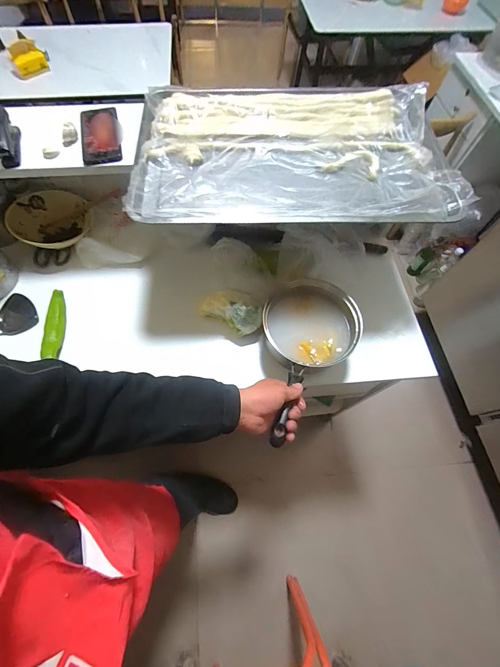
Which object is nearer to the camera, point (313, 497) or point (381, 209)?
point (381, 209)

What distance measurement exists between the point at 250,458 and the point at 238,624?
0.52 m

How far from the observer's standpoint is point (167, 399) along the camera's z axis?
41.0 cm

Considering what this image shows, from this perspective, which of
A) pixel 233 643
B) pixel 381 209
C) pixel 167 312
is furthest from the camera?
pixel 233 643

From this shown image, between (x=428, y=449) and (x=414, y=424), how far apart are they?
10.6 centimetres

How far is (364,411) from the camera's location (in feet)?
4.26

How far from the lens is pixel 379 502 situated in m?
1.19

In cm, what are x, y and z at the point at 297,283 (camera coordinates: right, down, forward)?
(9.9, -11.0, 65.9)

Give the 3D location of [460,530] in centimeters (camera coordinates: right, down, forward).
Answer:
(77.0, 72.0, 119.4)

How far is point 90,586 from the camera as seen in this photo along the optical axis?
22.9 cm

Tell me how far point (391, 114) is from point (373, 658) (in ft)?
5.11

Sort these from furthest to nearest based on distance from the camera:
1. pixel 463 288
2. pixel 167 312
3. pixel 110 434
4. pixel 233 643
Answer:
pixel 463 288, pixel 233 643, pixel 167 312, pixel 110 434

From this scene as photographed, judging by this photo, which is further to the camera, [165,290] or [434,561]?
[434,561]

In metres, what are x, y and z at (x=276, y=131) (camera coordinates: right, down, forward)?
(0.050, -0.404, 0.598)

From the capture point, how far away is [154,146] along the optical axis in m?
0.55

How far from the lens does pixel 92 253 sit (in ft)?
2.40

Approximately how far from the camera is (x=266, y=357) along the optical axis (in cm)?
67.1

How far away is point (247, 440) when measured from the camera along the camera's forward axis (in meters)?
1.29

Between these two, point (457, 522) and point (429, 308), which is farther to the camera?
point (429, 308)

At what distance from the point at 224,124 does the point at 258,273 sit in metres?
0.31

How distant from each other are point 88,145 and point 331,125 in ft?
1.57

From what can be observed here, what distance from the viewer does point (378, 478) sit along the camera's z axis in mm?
1215

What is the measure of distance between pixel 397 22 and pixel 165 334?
1.74 m
